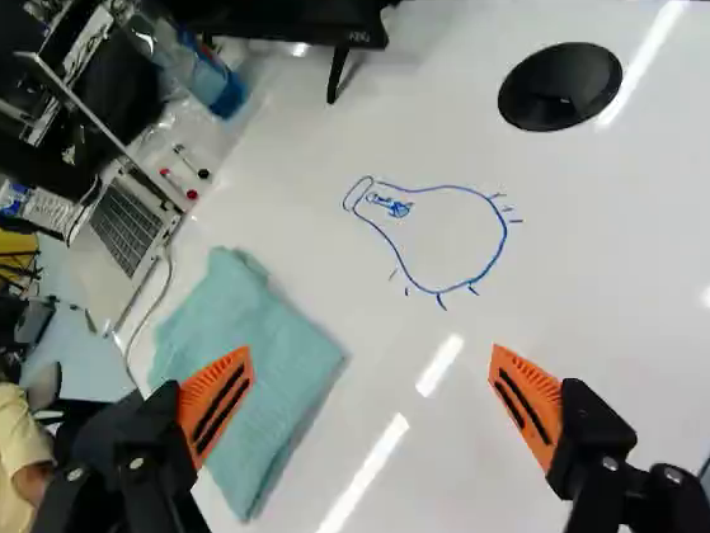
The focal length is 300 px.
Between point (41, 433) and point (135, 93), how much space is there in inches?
30.11

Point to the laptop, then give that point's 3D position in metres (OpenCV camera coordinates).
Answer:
(127, 234), at (-0.382, -0.053, 0.530)

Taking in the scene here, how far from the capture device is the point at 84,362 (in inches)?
81.28

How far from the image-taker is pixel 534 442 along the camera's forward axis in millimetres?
126

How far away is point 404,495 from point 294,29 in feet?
1.611

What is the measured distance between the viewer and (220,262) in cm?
36.4

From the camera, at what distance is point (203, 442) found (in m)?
0.130

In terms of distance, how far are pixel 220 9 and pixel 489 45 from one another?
361 millimetres

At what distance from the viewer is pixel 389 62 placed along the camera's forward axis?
0.367 metres

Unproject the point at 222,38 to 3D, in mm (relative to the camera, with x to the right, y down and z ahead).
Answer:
(-259, -448, 634)

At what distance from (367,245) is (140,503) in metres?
0.242

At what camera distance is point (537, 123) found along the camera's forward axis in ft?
0.823

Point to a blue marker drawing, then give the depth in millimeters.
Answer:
(438, 236), 262 millimeters

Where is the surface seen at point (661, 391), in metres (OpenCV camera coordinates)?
(0.174, 0.071, 0.159)

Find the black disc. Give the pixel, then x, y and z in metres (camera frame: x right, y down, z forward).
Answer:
(560, 86), at (0.169, -0.147, 0.250)

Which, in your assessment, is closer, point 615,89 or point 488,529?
point 488,529

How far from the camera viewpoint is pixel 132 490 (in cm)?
8.4

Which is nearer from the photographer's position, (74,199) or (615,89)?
(615,89)

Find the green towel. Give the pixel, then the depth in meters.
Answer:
(285, 371), 0.287 meters

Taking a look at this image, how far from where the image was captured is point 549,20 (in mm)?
279

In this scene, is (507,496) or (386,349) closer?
(507,496)
